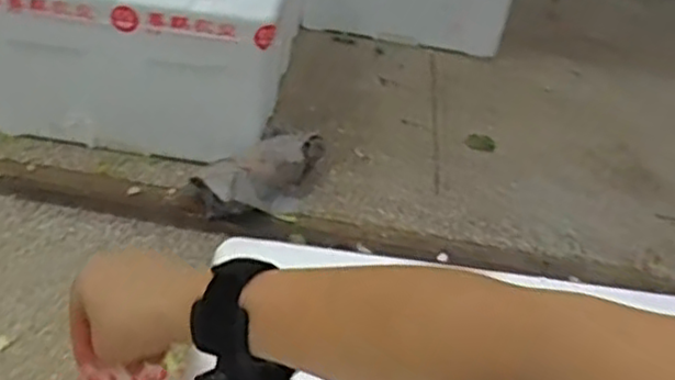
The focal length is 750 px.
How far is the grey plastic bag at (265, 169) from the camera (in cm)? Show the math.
Endpoints: (202, 203), (324, 146)
Physical span ≈ 19.6 cm
Apparent span = √((324 − 202)² + (203 − 146)²) = 135 px
Depth = focal length × physical span / apparent span = 750 × 19.6 / 135 = 108.9 cm
